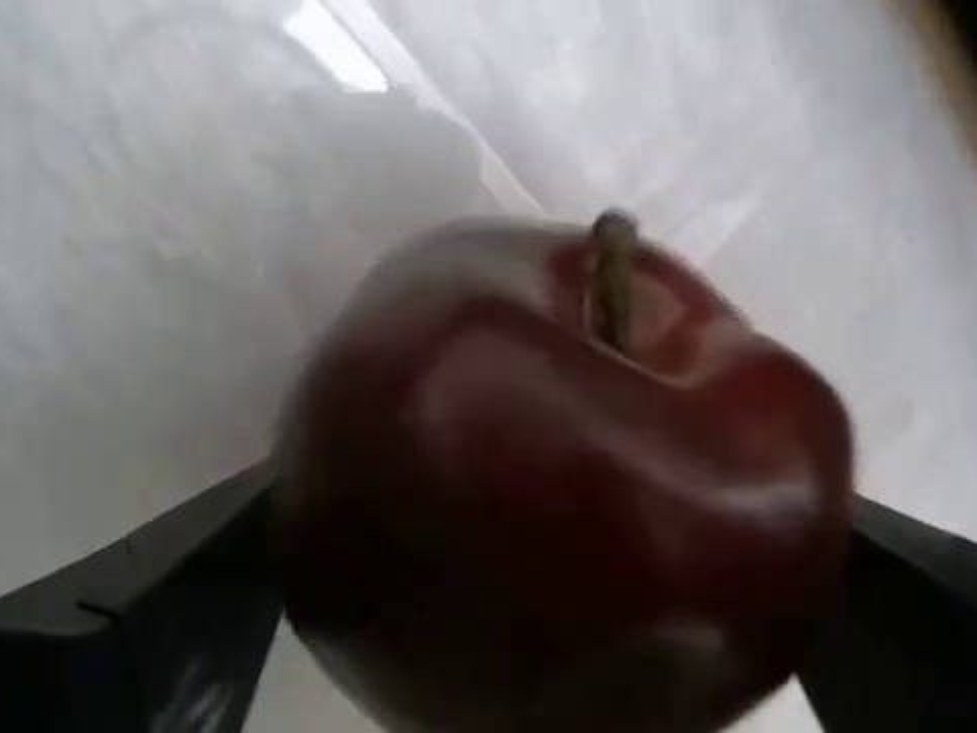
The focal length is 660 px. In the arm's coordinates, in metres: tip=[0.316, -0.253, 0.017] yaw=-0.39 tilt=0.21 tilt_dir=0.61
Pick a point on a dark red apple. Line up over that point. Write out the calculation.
Dark red apple: pixel (568, 479)
Going straight down, the gripper lands at: (516, 482)
Gap right in the picture ≈ -0.003 m
Gap up in the picture ≈ 0.016 m
Picture right, in the arm's axes = (cos(yaw), sin(yaw)) = (cos(-0.39), sin(-0.39)) = (0.925, -0.380)
Picture up, in the arm's axes = (-sin(yaw), cos(yaw)) = (0.380, 0.925)
Move = gap right * picture right + gap up * picture up = -0.003 * (0.925, -0.380) + 0.016 * (0.380, 0.925) = (0.003, 0.016) m
Goal = tip + move = (0.316, -0.253) + (0.003, 0.016) = (0.319, -0.237) m
Distance to move = sqrt(0.003^2 + 0.016^2) = 0.016 m
Lined up already (within 0.02 m)? 0.016 < 0.02, so yes
